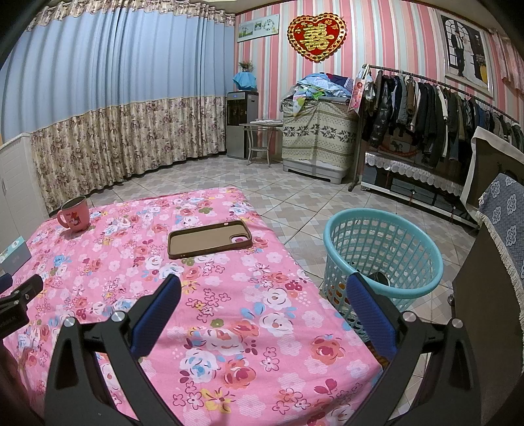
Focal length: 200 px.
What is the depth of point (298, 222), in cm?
137.8
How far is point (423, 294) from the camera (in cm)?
22.3
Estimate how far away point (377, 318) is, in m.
0.069
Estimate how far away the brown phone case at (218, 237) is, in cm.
37.6
